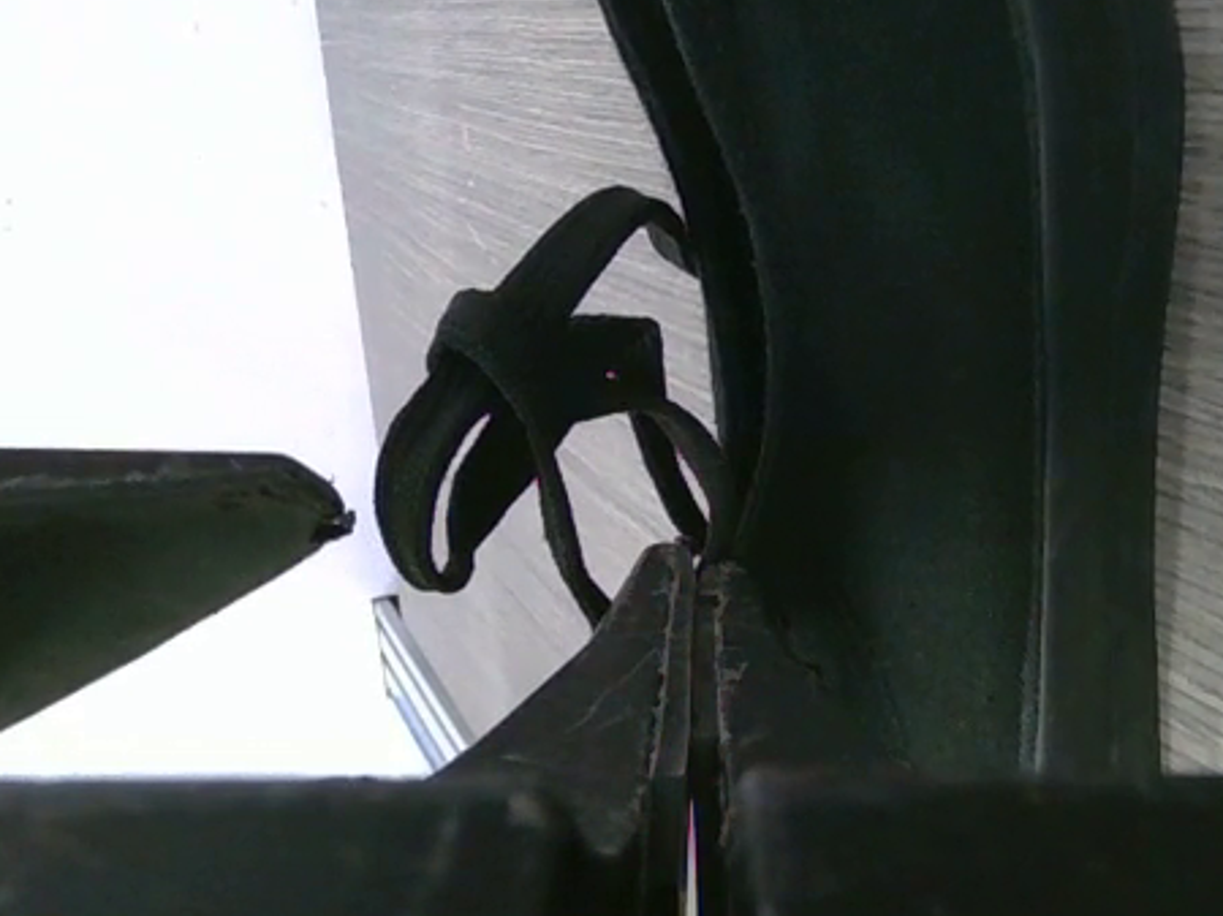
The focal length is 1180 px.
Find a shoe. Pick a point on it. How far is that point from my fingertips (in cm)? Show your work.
Where the fingertips would meet: pixel (697, 572), depth ≈ 14.9 cm
Shoe: pixel (895, 33), depth ≈ 15.0 cm
Forward = object depth - fingertip depth = 15.0 - 14.9 = 0.1 cm
Right of the fingertips ≈ 2.5 cm
Down from the fingertips ≈ -6.9 cm
Total distance = √(forward² + right² + down²) = √(0.1² + 2.5² + (-6.9)²) = 7.3 cm
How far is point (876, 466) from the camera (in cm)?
16.8
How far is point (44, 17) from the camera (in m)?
0.63
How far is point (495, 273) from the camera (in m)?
0.45
